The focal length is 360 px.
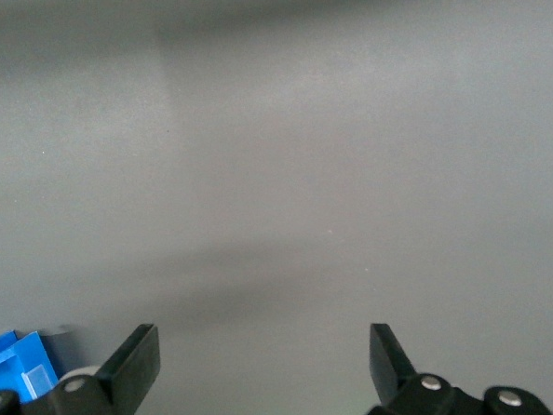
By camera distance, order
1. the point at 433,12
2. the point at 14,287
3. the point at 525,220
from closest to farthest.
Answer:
1. the point at 433,12
2. the point at 525,220
3. the point at 14,287

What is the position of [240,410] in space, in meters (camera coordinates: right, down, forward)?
(-0.064, 0.361, 0.632)

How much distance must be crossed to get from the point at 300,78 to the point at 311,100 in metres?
0.035

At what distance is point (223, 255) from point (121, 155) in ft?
0.715

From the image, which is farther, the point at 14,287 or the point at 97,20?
the point at 14,287

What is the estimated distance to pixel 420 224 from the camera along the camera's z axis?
55.9 cm

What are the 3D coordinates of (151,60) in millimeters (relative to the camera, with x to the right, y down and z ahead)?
(-180, -211, 520)

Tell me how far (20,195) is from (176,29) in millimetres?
353

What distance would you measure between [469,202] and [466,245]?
2.72 inches

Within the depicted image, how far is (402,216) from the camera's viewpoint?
0.557 metres

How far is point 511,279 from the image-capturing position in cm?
57.4

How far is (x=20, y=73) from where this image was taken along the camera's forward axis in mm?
526

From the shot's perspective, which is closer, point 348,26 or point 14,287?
point 348,26

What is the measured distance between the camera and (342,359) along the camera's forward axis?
23.95 inches

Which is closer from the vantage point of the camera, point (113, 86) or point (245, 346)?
point (113, 86)

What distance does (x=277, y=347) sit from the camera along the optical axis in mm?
606

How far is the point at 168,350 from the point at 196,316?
8.1cm

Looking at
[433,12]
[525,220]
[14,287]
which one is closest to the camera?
[433,12]

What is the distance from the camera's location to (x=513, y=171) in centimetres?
54.0

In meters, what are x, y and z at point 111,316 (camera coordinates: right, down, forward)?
(-0.276, 0.183, 0.600)

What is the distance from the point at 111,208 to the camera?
564 millimetres

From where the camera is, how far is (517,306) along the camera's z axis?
0.583m

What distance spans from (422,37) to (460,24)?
0.181 ft
